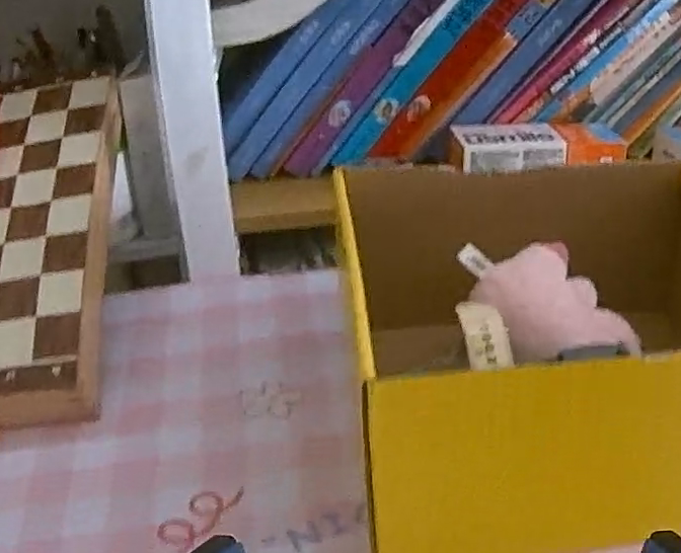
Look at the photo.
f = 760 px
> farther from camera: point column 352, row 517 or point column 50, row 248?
It would be point column 50, row 248.
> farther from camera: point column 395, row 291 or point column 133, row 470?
It would be point column 395, row 291.
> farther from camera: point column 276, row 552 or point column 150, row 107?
It would be point column 150, row 107.
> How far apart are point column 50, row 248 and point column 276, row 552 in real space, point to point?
About 25cm.
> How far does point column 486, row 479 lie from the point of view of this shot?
It's roughly 30cm from the lens.
